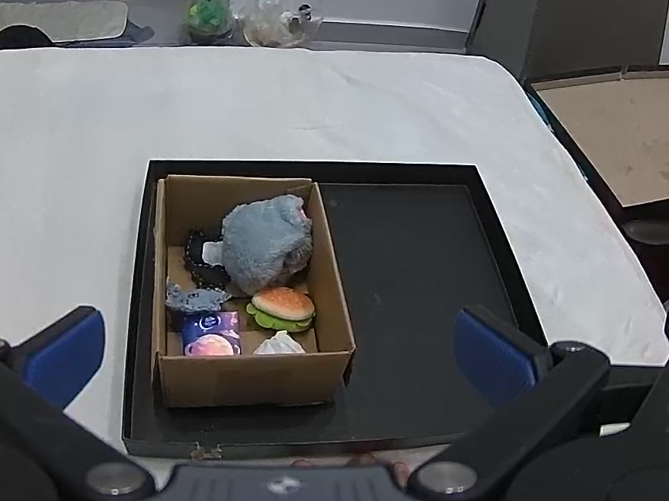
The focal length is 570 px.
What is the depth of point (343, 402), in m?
0.441
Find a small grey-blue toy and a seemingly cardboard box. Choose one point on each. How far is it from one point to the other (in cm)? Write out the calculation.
Small grey-blue toy: pixel (268, 238), depth ~ 46.7 cm
Seemingly cardboard box: pixel (187, 200), depth ~ 50.1 cm
Offset in the image plane ~ 7.8 cm
Depth offset = 50.1 - 46.7 = 3.4 cm
Distance = sqrt(offset in the image plane**2 + depth offset**2) = sqrt(7.8**2 + 3.4**2) = 8.5 cm
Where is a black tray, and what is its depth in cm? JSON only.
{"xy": [420, 245], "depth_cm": 57.9}
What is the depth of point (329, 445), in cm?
39.5
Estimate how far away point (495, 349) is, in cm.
10.8
